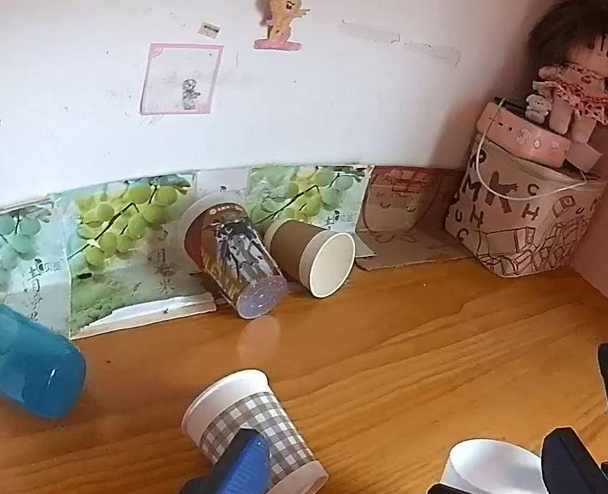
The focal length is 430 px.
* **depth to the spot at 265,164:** 0.489 m
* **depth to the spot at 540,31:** 0.500 m
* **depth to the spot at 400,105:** 0.517 m
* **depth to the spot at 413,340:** 0.432 m
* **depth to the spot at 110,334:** 0.386 m
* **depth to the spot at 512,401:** 0.369 m
